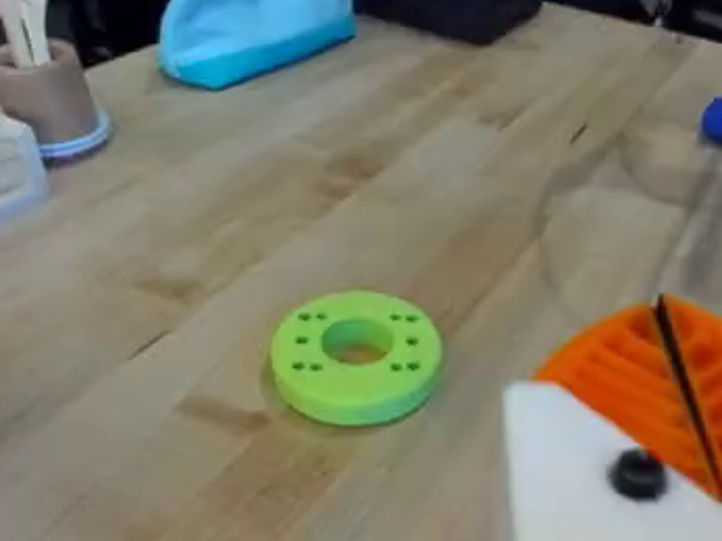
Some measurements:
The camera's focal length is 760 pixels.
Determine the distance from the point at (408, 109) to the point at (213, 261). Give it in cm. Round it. I get 27 cm.
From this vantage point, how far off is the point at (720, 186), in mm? Maybe 578 mm.
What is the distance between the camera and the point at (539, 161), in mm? Roughly 604 mm.
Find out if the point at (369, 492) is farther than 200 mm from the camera Yes
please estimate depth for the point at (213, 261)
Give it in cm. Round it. 49 cm from the camera.
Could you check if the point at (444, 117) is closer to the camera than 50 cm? No
